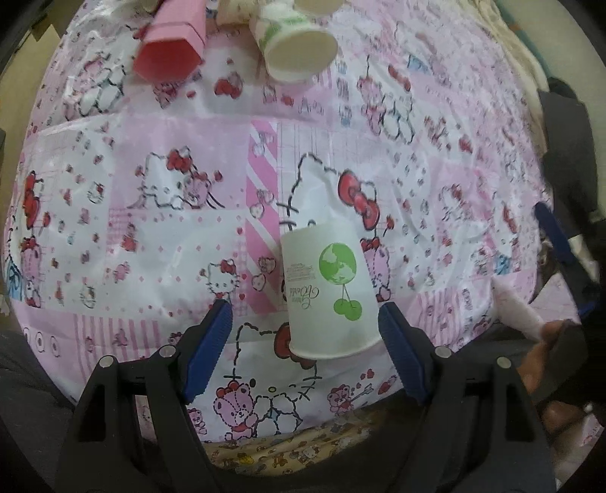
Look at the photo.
The white paper cup at (328, 291) and the bed at (182, 212) are 12.4cm apart.
The camera sees the bed at (182, 212) at a depth of 16.3cm.
As the crow flies, the surface at (268, 135) to the surface at (363, 118) is 11.0cm.
The z-distance from the camera to the surface at (346, 200) is 20.7cm.
The segment joining the surface at (363, 94) and the surface at (146, 240) has a length of 26.3cm.
